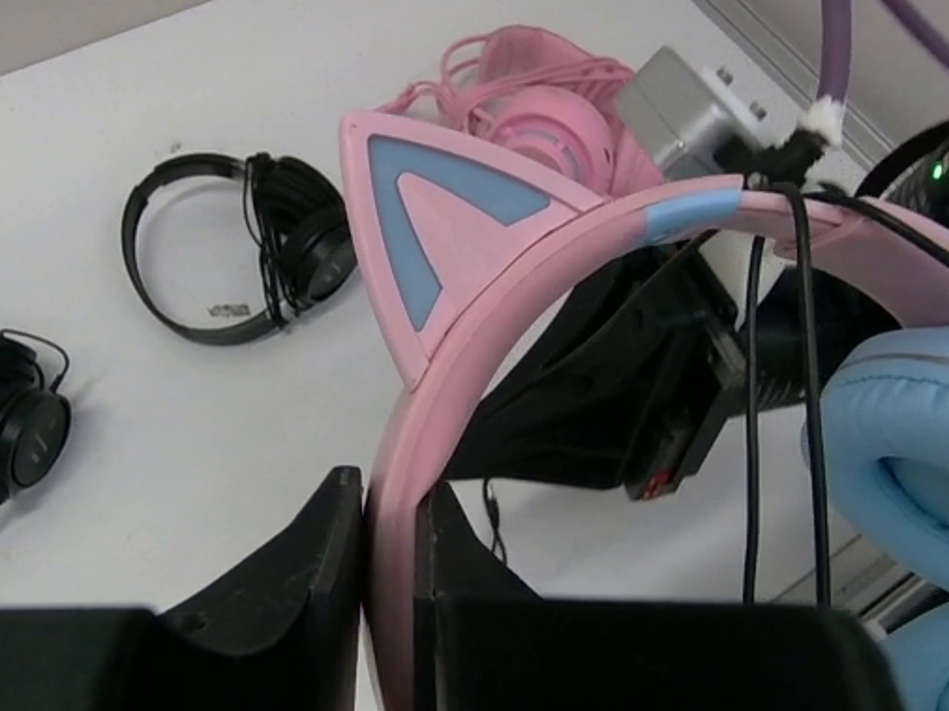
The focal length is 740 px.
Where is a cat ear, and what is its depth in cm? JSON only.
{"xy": [445, 203], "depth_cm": 13.5}
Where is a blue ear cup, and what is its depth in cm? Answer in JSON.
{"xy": [923, 404], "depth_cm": 15.9}
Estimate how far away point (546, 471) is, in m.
0.31
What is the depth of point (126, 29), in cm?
65.8
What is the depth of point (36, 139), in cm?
60.5
